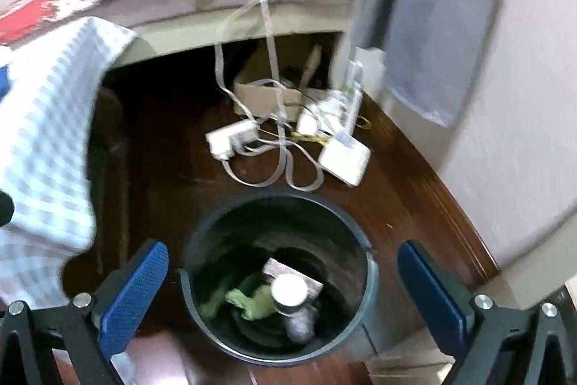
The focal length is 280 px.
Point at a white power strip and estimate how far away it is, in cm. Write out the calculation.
Position in the image: (231, 137)
Edges: (209, 149), (257, 132)
Size in pixels = √((257 - 209)² + (149 - 132)²) = 51 px
Real size ≈ 13.9 cm
Depth = focal length × real size / size in pixels = 280 × 13.9 / 51 = 76.3 cm
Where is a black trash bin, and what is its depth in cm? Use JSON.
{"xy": [207, 242], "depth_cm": 35.8}
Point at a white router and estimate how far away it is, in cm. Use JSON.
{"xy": [343, 160], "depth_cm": 70.7}
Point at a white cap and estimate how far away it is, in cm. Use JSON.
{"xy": [288, 290], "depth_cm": 39.1}
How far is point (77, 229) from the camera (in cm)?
21.1
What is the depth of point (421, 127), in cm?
65.3
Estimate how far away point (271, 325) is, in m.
0.459
